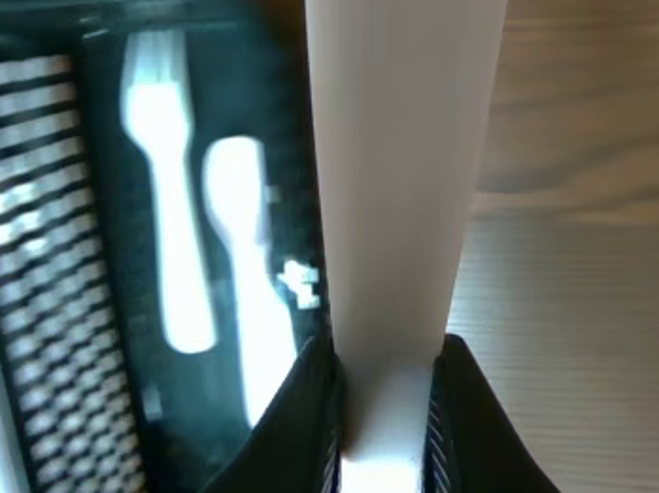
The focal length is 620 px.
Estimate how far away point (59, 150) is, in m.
0.268
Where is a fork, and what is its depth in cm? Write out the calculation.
Location: (157, 116)
Edges: (147, 30), (182, 351)
Span in pixels = sqrt((182 - 147)^2 + (351 - 30)^2) = 323 px
True span: about 16.3 cm
Distance = focal length * true span / span in pixels = 620 * 16.3 / 323 = 31.3 cm
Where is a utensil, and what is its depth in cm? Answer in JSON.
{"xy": [233, 167], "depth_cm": 28.7}
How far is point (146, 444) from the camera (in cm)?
33.0
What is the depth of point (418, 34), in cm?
6.5
